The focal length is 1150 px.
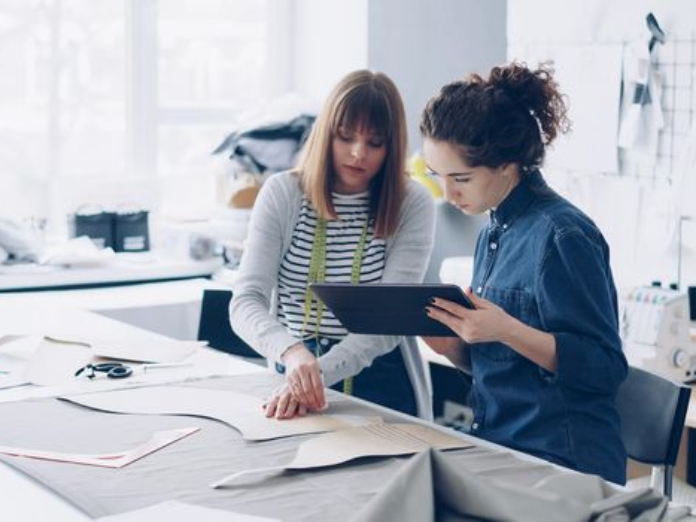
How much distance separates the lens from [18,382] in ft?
7.38

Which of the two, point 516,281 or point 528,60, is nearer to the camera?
point 516,281

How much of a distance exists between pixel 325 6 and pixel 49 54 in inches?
42.8

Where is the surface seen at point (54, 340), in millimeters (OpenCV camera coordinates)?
(-651, 177, 2563)

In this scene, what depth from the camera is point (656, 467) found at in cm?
239

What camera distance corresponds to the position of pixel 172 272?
4.05 m

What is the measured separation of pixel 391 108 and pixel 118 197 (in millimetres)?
2071

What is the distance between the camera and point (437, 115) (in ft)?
6.62

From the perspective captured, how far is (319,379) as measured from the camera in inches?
80.0

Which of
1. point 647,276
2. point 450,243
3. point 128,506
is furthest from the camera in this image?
point 450,243

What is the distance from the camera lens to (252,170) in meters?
4.26

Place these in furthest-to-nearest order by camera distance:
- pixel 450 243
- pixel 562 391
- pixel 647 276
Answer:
pixel 450 243 → pixel 647 276 → pixel 562 391

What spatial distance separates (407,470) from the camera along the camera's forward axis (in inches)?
52.5

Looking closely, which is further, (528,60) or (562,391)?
(528,60)

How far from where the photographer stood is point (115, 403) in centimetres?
207

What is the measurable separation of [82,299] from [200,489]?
2167 millimetres

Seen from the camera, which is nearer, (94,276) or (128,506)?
(128,506)

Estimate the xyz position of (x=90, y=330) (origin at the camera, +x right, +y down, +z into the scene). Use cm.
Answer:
(-62, 17, 277)

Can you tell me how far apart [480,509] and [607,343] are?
65cm

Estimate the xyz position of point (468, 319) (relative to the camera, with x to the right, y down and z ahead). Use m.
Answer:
(0.20, 0.10, 1.87)

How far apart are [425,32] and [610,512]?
3160 mm

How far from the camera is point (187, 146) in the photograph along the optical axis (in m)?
4.54

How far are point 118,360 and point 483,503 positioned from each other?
1.26 m
